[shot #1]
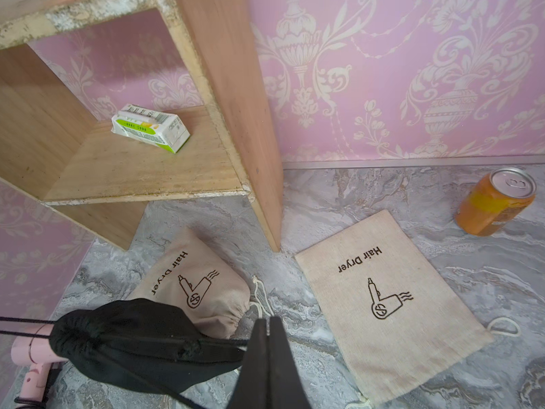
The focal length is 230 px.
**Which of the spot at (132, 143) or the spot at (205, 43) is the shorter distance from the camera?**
The spot at (205, 43).

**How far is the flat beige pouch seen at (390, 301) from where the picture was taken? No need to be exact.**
Roughly 40 cm.

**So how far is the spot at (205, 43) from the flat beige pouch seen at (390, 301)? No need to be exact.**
Roughly 44 cm.

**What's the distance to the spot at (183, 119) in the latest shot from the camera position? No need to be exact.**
Roughly 43 cm.

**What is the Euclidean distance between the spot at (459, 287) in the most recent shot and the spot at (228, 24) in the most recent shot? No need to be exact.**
Roughly 50 cm.

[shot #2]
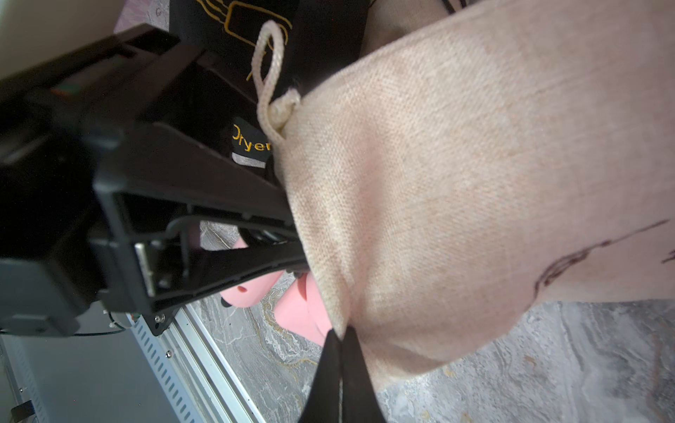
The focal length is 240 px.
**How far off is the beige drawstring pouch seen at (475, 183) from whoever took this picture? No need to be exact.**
Roughly 7 cm.

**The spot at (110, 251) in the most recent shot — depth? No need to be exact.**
Roughly 6 cm.

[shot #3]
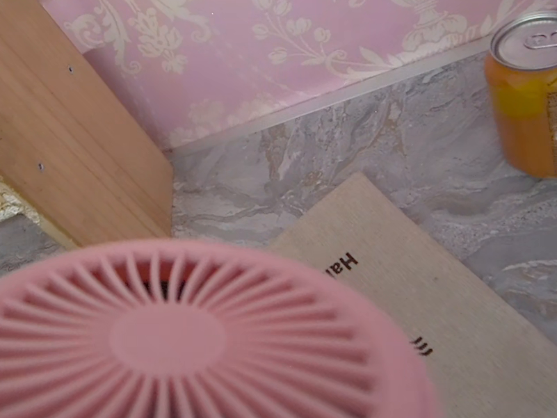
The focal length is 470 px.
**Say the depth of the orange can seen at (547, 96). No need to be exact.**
Roughly 36 cm.

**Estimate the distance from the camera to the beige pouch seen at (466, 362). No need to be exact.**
Roughly 39 cm.

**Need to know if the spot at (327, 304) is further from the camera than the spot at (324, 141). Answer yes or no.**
No.

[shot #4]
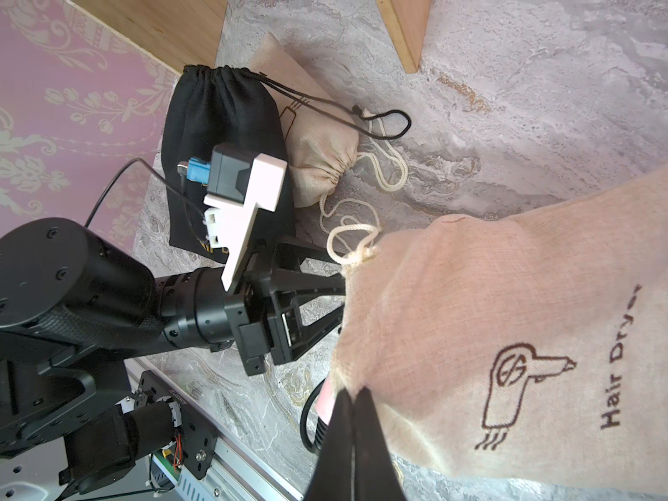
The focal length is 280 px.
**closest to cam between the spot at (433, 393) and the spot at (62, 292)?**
The spot at (433, 393).

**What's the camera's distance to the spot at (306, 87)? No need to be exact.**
Roughly 34 cm.

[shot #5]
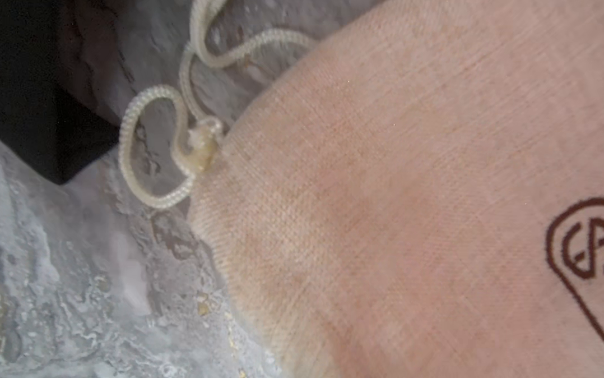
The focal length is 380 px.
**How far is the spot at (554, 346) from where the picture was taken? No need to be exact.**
Roughly 11 cm.

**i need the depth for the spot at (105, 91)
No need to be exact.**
Roughly 16 cm.

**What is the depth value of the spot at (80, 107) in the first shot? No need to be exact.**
Roughly 45 cm.

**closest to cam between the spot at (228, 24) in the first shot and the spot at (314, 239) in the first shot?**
The spot at (228, 24) in the first shot.

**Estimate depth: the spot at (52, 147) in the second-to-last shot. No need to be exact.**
Roughly 51 cm.

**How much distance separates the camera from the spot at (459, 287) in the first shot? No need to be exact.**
Roughly 40 cm.

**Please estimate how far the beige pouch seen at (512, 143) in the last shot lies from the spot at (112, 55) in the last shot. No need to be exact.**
Roughly 15 cm.

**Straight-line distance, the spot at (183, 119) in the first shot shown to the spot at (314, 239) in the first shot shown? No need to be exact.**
Roughly 34 cm.

